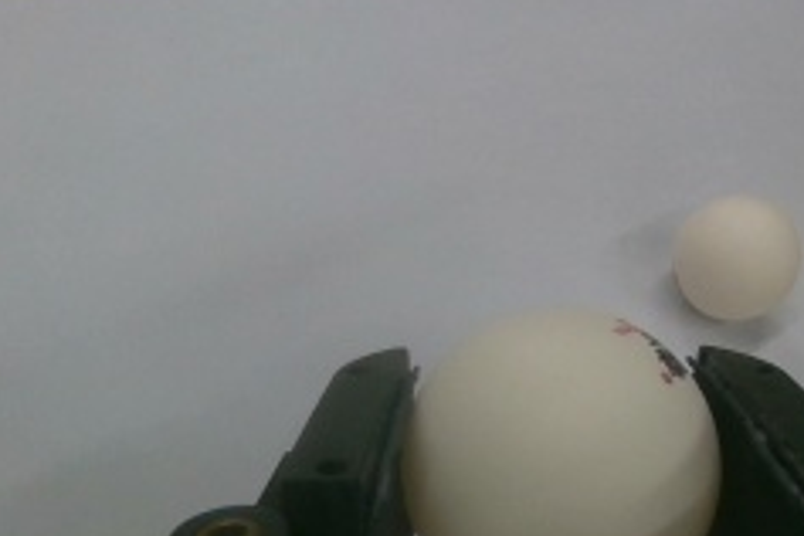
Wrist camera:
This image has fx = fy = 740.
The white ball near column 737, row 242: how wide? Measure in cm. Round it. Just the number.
4
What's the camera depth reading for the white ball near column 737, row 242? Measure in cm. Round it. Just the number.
22
